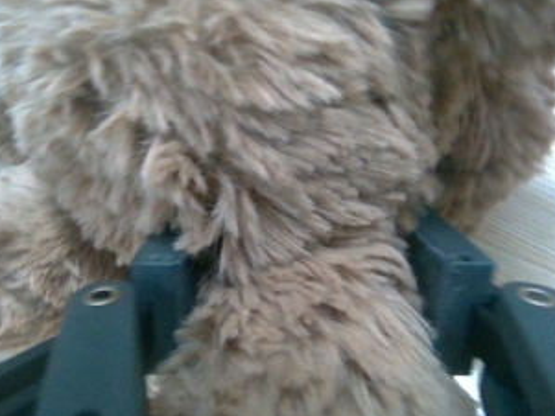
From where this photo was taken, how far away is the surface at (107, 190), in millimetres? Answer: about 79 mm
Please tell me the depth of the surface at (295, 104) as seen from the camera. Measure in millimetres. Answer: about 66 mm
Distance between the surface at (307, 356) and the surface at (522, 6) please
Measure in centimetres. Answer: about 7.2 cm
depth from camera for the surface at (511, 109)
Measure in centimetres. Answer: about 8.2 cm
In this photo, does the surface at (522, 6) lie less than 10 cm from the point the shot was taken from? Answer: yes
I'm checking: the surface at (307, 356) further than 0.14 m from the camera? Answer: no
